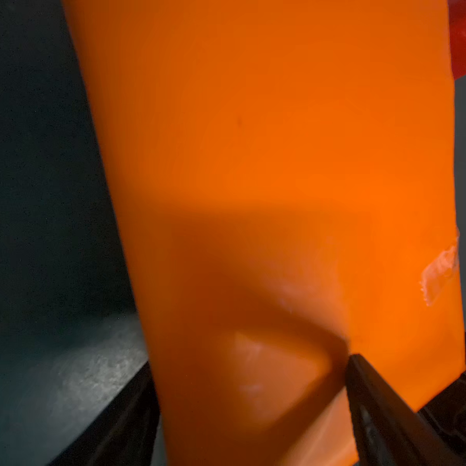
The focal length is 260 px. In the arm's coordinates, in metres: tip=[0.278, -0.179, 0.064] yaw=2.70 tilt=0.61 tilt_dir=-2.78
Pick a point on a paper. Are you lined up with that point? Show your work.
Paper: at (268, 162)
Spot straight below the gripper: (252, 374)
Offset right in the picture ≈ -0.007 m (as if seen from straight overhead; perspective puts the point's pixel right of the landing spot)
Offset up in the picture ≈ 0.066 m
Picture right, in the arm's axes = (cos(yaw), sin(yaw)) = (cos(2.70), sin(2.70)) = (-0.904, 0.427)
Picture up, in the arm's axes = (-sin(yaw), cos(yaw)) = (-0.427, -0.904)
Move = offset right × picture right + offset up × picture up = -0.007 × (-0.904, 0.427) + 0.066 × (-0.427, -0.904) = (-0.022, -0.063) m
Target = tip + move = (0.278, -0.179) + (-0.022, -0.063) = (0.256, -0.242) m
Length of the move = √((-0.022)² + (-0.063)²) = 0.067 m
Lined up (within 0.02 m)? 0.067 ≥ 0.02, so no
